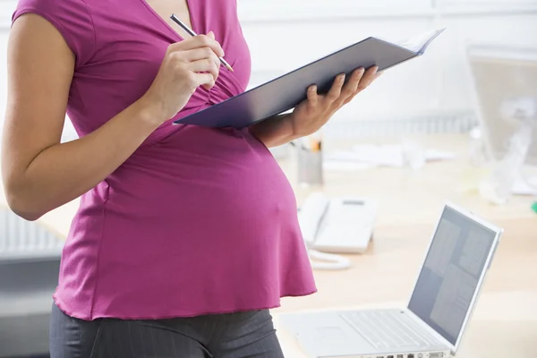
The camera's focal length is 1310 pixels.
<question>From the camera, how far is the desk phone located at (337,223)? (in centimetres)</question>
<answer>It's roughly 291.1 cm from the lens.</answer>
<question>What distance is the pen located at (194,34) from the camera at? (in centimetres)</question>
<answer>Around 194.7 cm.</answer>
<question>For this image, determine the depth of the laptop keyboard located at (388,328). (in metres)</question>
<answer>It's roughly 2.332 m from the lens.</answer>
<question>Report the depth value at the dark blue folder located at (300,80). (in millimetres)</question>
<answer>Approximately 2000 mm.</answer>
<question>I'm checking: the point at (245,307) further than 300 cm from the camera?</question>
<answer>no</answer>
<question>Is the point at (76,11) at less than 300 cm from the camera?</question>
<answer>yes</answer>
